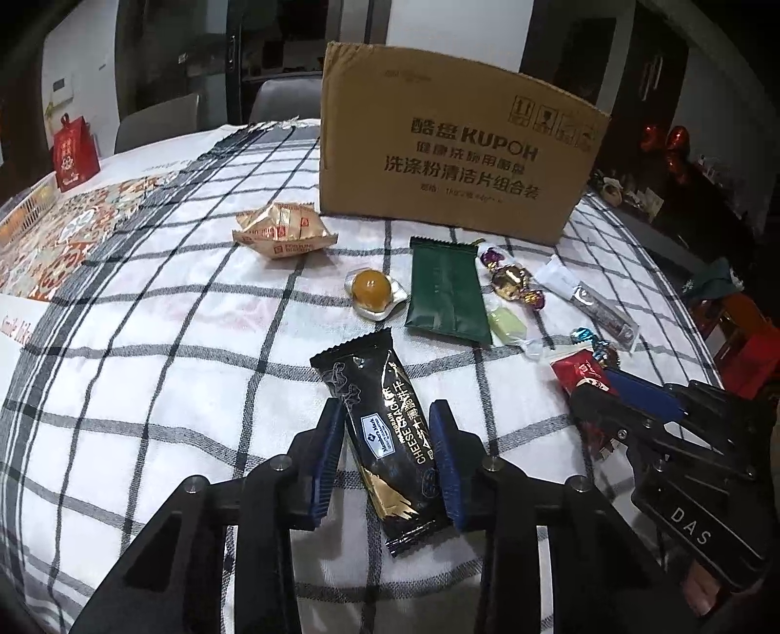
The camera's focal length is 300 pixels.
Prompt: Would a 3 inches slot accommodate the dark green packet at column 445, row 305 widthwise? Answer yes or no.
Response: yes

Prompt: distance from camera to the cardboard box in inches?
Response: 7.4 inches

